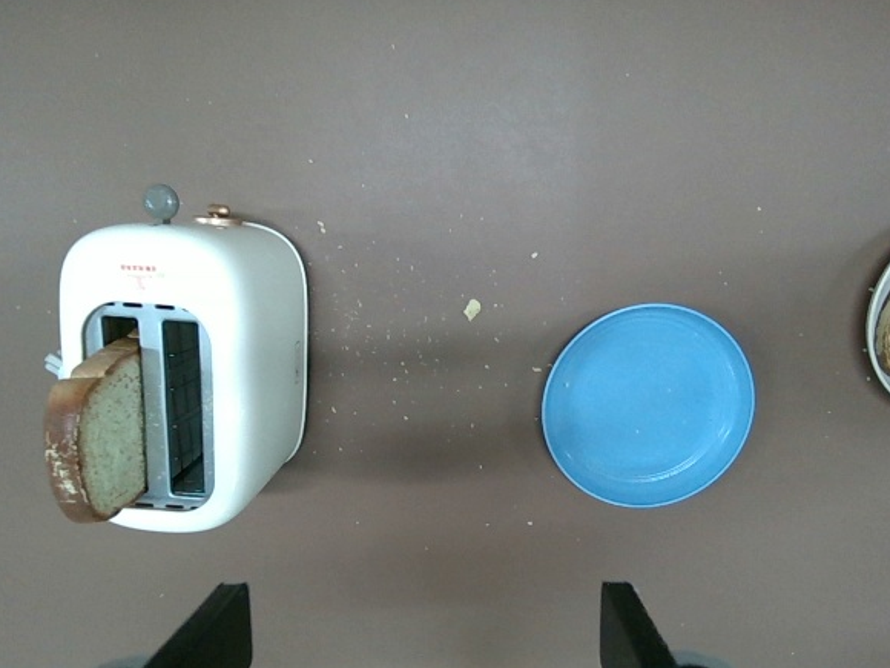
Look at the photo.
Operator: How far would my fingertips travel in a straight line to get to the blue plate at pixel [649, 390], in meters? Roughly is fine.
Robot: 0.44
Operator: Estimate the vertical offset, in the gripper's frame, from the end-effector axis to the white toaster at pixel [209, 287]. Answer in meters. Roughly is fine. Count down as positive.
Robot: -0.10
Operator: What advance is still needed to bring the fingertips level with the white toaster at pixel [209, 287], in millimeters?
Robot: 237
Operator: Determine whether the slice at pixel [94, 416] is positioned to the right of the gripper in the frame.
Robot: No
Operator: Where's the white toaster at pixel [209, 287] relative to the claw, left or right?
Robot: left
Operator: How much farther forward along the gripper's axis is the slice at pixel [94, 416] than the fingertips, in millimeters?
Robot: 199
